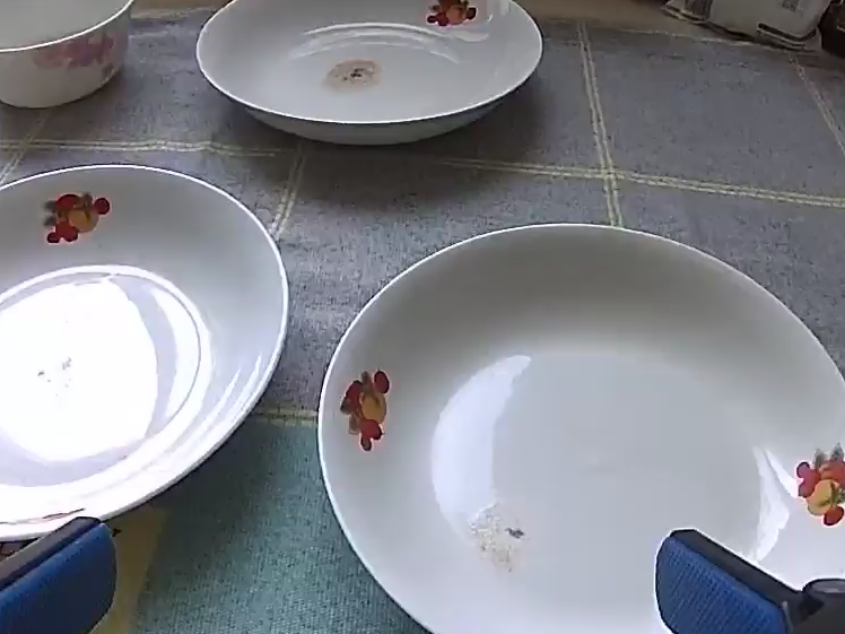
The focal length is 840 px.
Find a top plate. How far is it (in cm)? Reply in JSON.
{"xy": [332, 52], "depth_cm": 45.6}
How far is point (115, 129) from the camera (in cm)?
41.9
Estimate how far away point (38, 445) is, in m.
0.28
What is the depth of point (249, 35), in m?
0.45
